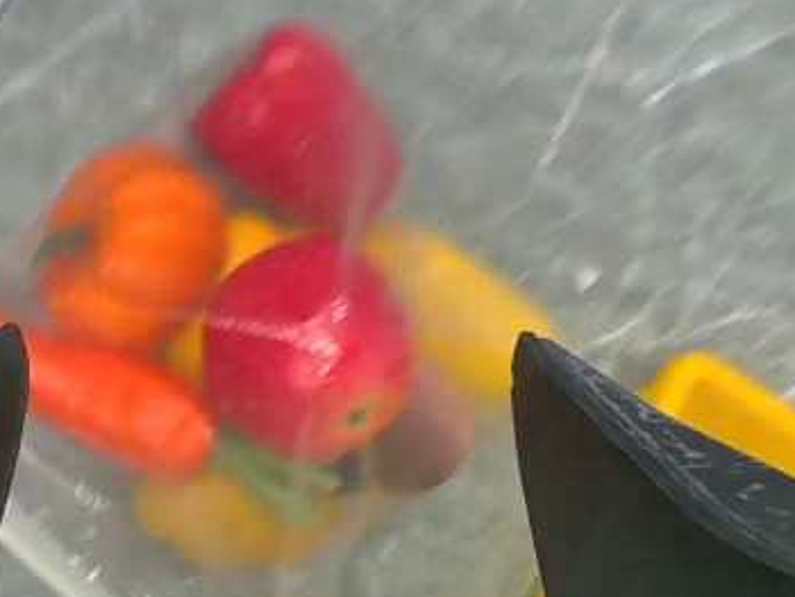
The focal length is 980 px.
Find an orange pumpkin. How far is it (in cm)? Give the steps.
Position in the image: (132, 225)
Edge pixels: (100, 341), (164, 149)
Span in the image = sqrt((164 - 100)^2 + (341 - 149)^2) = 202 px
True span: about 8.0 cm
Depth = focal length * true span / span in the image = 980 * 8.0 / 202 = 38.8 cm
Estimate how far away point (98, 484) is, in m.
0.433
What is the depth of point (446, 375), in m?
0.399
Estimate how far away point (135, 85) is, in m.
0.479
